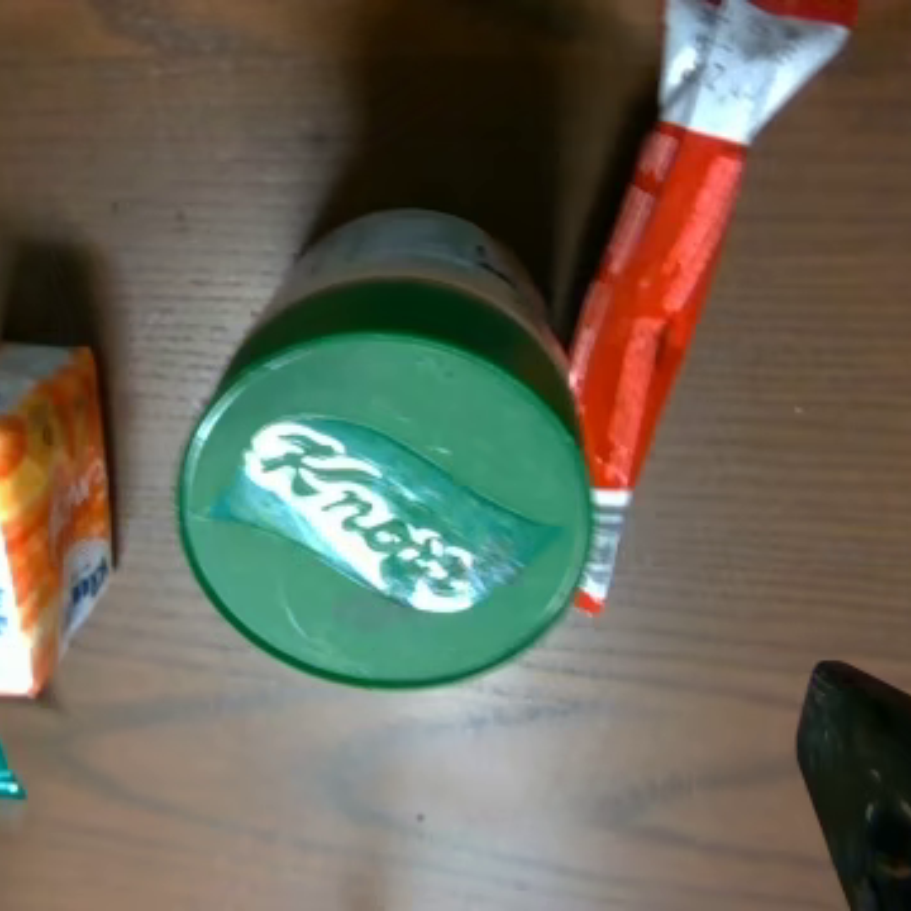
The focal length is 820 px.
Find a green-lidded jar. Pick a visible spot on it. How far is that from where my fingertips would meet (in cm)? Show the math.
Where the fingertips would meet: at (362, 753), depth ≈ 9.5 cm
Green-lidded jar: at (385, 489), depth ≈ 12.4 cm
Ahead = object depth - fingertip depth = 12.4 - 9.5 = 2.9 cm
Right of the fingertips ≈ 0.3 cm
Down from the fingertips ≈ -2.9 cm
Straight-line distance = √(ahead² + right² + down²) = √(2.9² + 0.3² + (-2.9)²) = 4.1 cm
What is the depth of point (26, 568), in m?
0.187
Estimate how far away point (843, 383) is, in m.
0.194
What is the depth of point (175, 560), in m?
0.242
